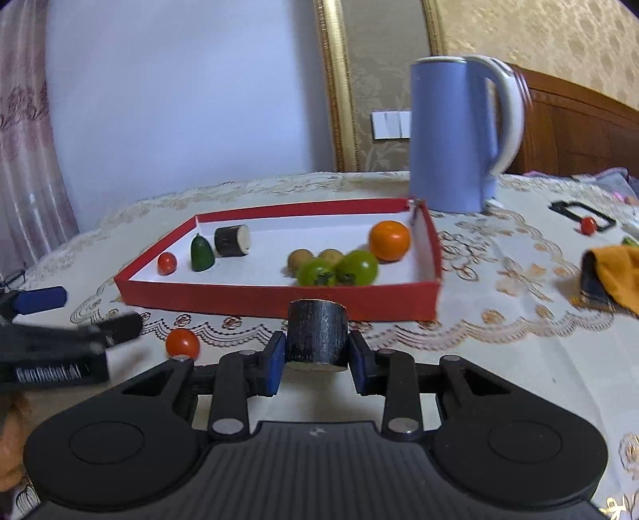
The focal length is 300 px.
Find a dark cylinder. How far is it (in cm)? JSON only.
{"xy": [233, 240], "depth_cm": 33.0}
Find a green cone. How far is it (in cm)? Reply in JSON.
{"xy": [202, 253], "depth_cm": 32.1}
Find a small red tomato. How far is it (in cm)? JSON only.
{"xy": [167, 263], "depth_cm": 32.5}
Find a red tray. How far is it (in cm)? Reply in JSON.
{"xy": [280, 300], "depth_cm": 22.7}
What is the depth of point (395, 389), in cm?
7.2
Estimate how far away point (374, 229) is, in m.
0.289
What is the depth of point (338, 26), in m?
0.698
